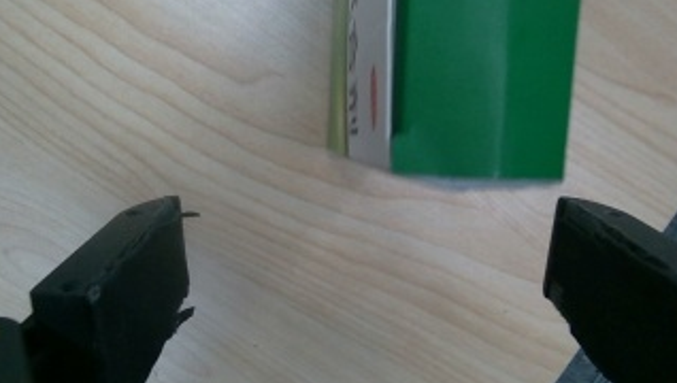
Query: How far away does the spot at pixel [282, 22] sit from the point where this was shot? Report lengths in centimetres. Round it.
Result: I'd say 20 centimetres.
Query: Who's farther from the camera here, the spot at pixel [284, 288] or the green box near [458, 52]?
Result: The spot at pixel [284, 288] sits farther back.
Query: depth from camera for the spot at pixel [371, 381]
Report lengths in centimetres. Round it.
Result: 22 centimetres.
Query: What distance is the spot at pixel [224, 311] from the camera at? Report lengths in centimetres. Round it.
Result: 21 centimetres.
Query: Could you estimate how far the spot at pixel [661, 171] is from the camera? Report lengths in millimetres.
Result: Roughly 228 millimetres from the viewpoint.
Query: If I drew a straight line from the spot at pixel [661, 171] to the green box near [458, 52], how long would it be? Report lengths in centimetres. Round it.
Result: Estimated: 22 centimetres.
